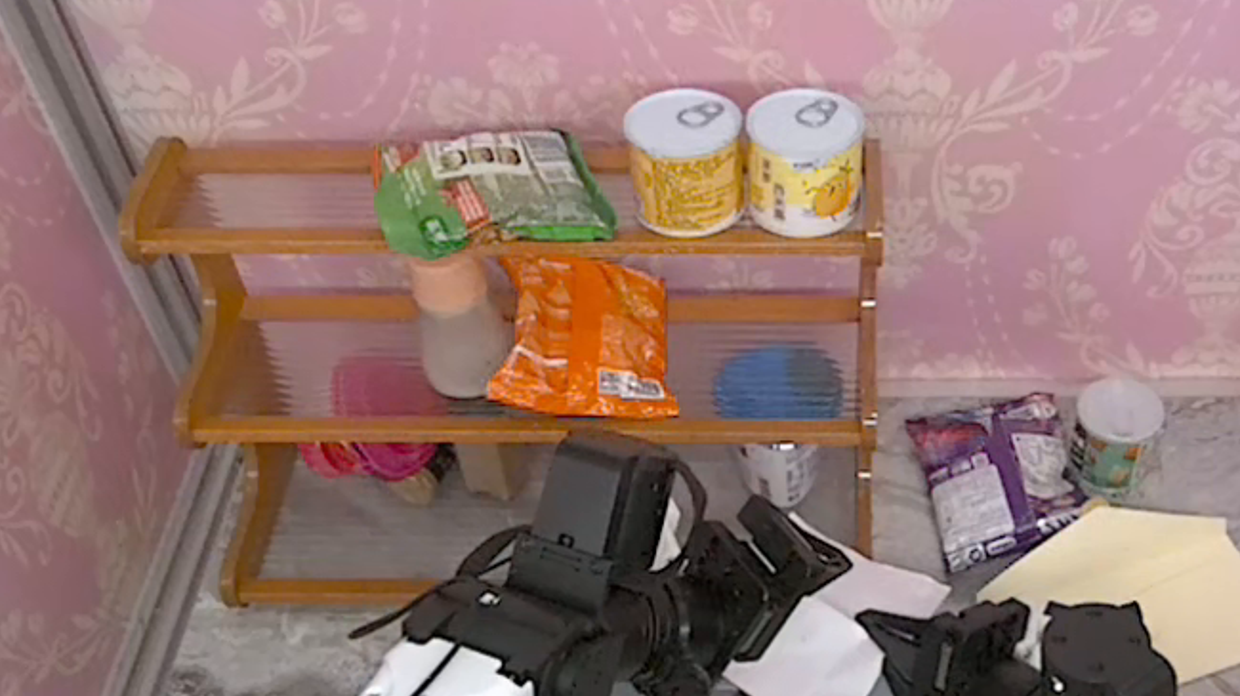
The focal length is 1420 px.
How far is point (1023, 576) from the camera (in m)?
1.082
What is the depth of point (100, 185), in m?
1.050
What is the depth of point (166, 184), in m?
0.943
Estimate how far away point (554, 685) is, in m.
0.623
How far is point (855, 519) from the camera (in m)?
1.108
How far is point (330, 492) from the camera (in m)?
1.147
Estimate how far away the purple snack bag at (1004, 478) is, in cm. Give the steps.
Edge pixels: (930, 495), (1077, 460)
Actual size ~ 12.4 cm
Size in the image = sqrt((1077 - 930)**2 + (495 - 460)**2) = 151 px
Distance = focal length * actual size / size in the image = 1420 * 12.4 / 151 = 116.6 cm
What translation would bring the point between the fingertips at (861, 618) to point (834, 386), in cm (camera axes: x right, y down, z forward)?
-1.5, -16.5, 17.1
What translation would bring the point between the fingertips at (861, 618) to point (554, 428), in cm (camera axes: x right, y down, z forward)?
-21.1, -12.7, 8.2
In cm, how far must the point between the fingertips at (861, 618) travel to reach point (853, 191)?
27.3
